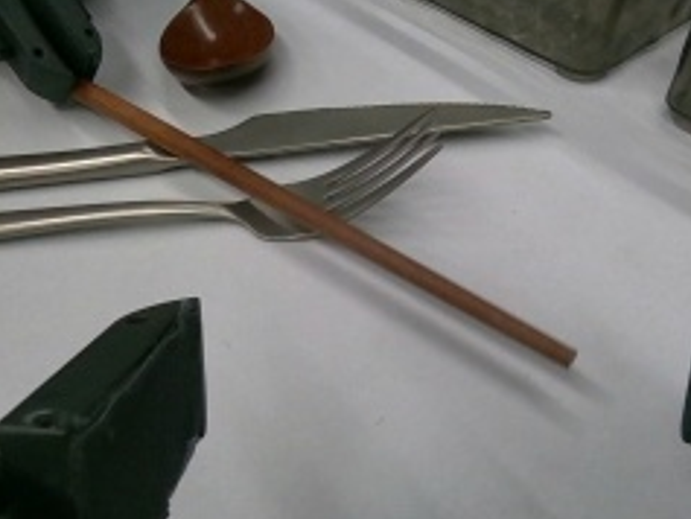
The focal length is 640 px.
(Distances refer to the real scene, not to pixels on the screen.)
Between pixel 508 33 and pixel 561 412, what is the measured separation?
0.15 meters

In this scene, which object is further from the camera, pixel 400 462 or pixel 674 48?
pixel 674 48

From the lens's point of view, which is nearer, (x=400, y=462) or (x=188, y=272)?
(x=400, y=462)

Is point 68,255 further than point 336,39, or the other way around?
point 336,39

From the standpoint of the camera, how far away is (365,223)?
18.3cm

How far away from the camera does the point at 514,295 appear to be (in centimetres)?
16.0

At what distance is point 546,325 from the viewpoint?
0.15 m

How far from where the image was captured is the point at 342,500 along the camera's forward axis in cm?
13.0

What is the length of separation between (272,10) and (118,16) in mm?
67

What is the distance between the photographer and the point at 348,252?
17.6cm

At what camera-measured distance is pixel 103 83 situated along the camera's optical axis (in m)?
0.24

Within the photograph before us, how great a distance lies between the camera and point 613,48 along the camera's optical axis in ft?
0.69

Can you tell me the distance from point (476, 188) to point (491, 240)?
2.1 centimetres

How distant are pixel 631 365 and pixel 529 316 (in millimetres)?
26

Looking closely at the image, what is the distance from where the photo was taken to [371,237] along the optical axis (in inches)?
6.76

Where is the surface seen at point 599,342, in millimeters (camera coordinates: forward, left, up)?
(148, -61, -20)

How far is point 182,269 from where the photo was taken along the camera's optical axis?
17.8 centimetres

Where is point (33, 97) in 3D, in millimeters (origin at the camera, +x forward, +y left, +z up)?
(242, 114, 59)

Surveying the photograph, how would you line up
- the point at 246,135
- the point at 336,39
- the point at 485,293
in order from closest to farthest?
the point at 485,293 < the point at 246,135 < the point at 336,39

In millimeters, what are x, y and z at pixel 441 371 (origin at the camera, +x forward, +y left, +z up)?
(148, -23, -27)

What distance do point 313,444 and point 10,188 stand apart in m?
0.13

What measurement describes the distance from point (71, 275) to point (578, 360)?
13.7 centimetres

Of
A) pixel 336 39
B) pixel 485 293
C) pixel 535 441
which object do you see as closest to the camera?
pixel 535 441
